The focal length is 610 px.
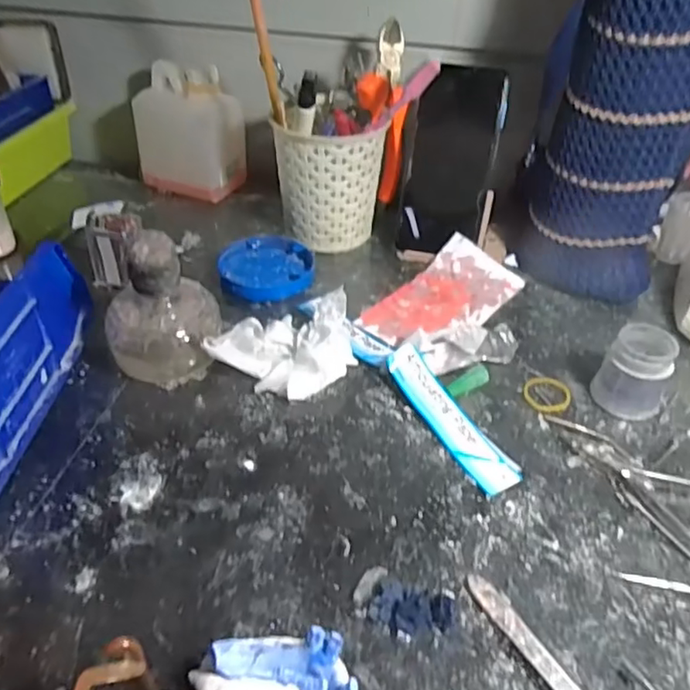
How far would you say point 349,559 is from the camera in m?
0.320

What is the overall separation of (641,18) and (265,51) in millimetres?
264

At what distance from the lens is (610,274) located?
0.497 m

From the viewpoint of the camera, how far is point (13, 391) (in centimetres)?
35.9

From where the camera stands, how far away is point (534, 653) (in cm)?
28.3

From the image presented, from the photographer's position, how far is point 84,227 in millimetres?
465

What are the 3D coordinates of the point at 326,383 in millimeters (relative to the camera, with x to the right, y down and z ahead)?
(-13, 26, 406)

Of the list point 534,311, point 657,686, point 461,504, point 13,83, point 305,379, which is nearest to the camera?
point 657,686

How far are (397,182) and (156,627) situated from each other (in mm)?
415

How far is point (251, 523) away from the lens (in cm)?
33.6

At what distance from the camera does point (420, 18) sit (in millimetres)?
537

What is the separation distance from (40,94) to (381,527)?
1.905ft

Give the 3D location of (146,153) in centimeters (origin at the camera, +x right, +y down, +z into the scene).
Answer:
(-20.0, -19.3, 61.2)

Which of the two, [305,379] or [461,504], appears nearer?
[461,504]

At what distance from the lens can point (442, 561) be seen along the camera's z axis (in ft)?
1.058

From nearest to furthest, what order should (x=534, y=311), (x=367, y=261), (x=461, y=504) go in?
(x=461, y=504)
(x=534, y=311)
(x=367, y=261)

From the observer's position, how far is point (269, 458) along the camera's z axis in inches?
14.58

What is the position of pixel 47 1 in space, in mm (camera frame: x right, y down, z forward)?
(-291, -336, 593)

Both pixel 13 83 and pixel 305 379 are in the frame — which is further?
pixel 13 83

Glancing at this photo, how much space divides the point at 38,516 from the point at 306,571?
0.153 metres

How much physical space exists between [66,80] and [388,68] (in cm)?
35.2

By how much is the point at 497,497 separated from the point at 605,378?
4.79 inches

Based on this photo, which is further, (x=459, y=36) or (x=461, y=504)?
(x=459, y=36)
